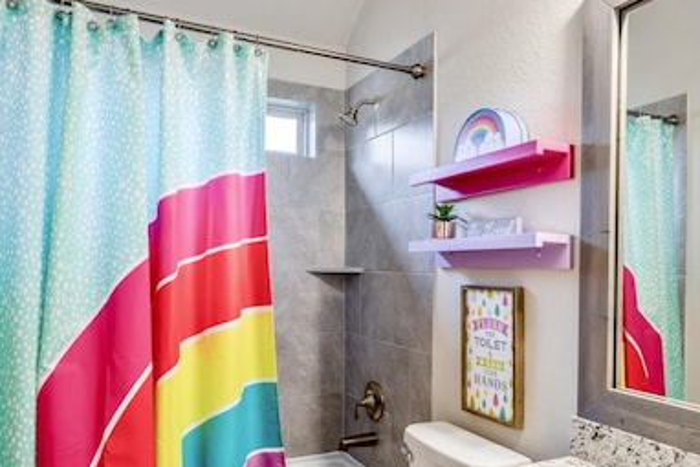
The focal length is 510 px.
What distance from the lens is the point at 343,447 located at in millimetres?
2224

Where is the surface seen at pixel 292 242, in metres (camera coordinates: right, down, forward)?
(-0.28, 0.05, 2.50)

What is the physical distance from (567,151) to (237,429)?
1.27 m

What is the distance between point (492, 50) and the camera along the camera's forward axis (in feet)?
5.33

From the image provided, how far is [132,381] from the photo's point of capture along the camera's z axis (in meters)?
1.42

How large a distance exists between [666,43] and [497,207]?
61 centimetres

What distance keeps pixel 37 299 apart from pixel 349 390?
154 cm

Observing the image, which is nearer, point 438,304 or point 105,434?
point 105,434

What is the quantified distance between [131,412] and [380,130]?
149 centimetres

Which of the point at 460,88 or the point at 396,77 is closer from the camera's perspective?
the point at 460,88

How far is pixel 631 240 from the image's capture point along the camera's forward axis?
3.78ft

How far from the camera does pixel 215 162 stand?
66.5 inches

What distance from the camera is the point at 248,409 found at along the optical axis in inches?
64.8

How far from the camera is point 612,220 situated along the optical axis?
118cm

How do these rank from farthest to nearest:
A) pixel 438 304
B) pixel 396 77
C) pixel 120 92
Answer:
pixel 396 77 → pixel 438 304 → pixel 120 92

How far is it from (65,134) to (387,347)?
1.41 meters

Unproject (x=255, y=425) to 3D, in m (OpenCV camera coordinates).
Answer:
(-0.31, 0.63, 1.65)

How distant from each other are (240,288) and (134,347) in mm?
370

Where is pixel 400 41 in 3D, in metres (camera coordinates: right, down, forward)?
(0.21, -0.78, 2.15)

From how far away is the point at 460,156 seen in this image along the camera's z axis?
1.69m

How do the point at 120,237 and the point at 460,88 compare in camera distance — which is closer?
the point at 120,237

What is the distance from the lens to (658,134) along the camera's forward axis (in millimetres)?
1113

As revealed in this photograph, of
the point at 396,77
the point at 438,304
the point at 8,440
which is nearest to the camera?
the point at 8,440
